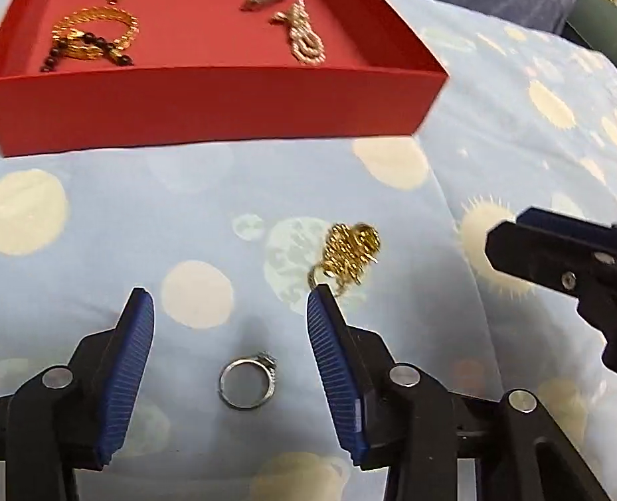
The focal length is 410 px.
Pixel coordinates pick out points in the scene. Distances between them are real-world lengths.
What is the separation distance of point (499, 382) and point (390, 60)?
20.8 centimetres

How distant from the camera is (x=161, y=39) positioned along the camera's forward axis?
232 millimetres

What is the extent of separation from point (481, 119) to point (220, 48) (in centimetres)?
19.9

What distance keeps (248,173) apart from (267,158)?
0.050 feet

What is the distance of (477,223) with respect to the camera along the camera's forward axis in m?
0.230

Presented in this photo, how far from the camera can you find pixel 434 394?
7.9 centimetres

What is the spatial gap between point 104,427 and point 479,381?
0.548 feet

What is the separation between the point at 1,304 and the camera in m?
0.130

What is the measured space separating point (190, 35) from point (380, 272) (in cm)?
19.7

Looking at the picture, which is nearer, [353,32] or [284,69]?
[284,69]

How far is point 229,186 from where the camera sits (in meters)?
0.191

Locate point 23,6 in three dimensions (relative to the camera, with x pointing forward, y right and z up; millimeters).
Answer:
(168, -164, 143)

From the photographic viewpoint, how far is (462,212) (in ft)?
0.754

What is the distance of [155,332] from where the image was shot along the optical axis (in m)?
0.148

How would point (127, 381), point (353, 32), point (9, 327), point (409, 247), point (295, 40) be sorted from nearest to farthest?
1. point (127, 381)
2. point (9, 327)
3. point (409, 247)
4. point (295, 40)
5. point (353, 32)

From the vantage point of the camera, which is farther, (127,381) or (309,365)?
(309,365)

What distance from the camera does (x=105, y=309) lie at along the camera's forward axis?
0.478 feet

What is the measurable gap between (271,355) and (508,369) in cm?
12.3

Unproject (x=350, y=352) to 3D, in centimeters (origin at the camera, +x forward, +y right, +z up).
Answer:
(9.3, 1.0, -2.3)

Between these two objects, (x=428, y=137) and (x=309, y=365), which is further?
(x=428, y=137)

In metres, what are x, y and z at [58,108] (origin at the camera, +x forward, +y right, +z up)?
(0.146, -0.107, 0.060)

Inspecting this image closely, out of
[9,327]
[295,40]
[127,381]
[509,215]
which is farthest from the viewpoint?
[295,40]

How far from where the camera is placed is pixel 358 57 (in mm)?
279
